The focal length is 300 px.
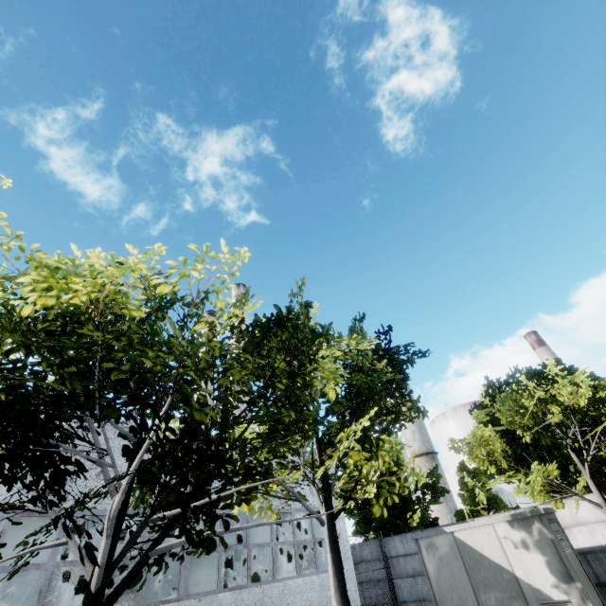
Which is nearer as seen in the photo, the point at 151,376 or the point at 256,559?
the point at 151,376

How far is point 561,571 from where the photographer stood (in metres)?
10.3

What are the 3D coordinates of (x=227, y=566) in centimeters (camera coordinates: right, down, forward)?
(-516, 1807, 2077)

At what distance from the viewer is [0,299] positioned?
17.2 ft

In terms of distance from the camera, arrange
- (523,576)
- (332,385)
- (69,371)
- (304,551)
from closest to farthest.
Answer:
(69,371) → (332,385) → (523,576) → (304,551)

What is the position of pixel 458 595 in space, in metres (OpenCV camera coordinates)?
(6.12, 11.47, 11.90)

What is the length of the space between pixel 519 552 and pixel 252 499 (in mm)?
11991

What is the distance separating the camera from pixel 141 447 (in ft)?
15.3

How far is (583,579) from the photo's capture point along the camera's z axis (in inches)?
413

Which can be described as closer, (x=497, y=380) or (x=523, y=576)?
(x=523, y=576)

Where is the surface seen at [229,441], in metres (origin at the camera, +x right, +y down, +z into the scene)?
(-1.43, 2.70, 5.90)

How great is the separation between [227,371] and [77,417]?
2733 mm

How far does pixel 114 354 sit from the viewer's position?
170 inches

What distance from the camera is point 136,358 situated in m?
4.28

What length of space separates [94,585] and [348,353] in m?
7.59

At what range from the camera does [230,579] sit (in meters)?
12.1

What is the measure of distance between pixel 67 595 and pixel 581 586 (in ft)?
73.0

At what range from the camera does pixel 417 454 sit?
60906mm

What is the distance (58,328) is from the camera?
4152mm

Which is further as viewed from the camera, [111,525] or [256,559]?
[256,559]

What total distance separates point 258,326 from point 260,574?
1361 cm

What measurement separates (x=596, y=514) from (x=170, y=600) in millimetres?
16788

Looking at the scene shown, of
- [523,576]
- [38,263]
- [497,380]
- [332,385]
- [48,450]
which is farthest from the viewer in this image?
[497,380]
